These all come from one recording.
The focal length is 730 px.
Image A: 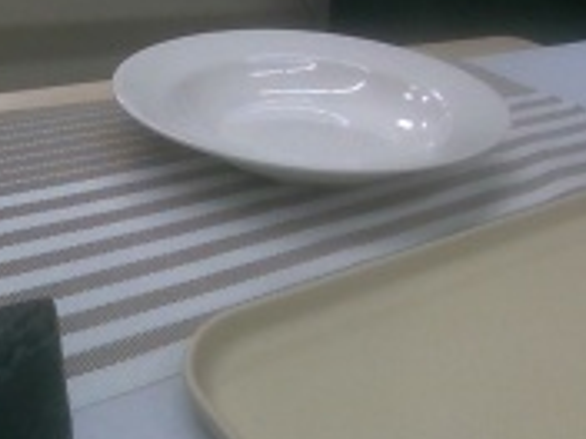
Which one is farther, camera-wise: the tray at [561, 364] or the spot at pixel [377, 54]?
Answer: the spot at pixel [377, 54]
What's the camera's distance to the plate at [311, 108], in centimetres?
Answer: roughly 45.3 cm
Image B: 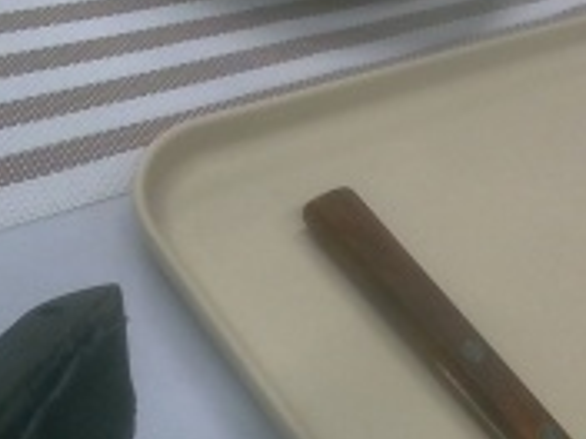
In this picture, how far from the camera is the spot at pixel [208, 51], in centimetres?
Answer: roughly 26.4 cm
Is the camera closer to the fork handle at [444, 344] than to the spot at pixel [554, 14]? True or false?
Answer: true
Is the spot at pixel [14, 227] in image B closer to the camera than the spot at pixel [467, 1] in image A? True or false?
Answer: true
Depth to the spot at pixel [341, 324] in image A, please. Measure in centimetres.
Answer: roughly 26.6 cm
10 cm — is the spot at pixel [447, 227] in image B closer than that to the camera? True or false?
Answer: false
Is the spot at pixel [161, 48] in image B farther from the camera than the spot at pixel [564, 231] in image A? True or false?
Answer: false
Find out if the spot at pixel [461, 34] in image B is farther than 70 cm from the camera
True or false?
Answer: false
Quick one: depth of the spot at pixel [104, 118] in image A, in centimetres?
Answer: roughly 42.8 cm
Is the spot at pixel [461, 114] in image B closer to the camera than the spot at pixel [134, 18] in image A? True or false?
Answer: true
